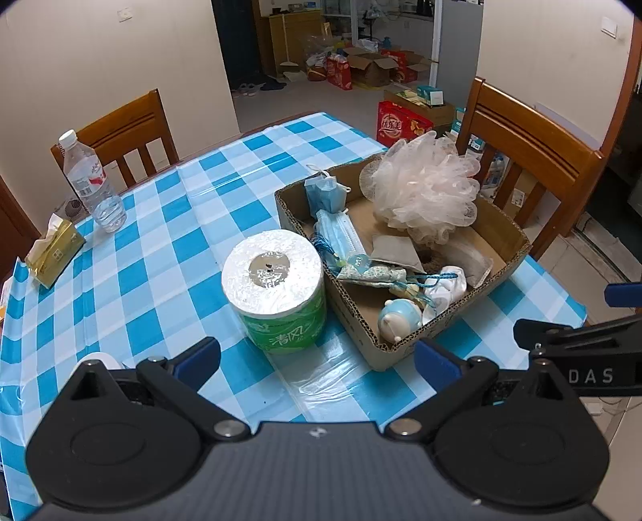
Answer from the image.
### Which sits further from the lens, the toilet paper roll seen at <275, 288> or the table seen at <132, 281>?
the table

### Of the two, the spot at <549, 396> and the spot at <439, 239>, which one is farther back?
the spot at <439, 239>

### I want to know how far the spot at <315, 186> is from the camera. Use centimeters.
37.9 cm

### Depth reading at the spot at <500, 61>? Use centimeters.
114.4 cm

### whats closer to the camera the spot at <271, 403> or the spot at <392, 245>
the spot at <271, 403>

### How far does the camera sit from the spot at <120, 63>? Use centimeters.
122.6 cm

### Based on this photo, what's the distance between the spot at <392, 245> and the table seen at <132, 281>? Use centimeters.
39.8 cm

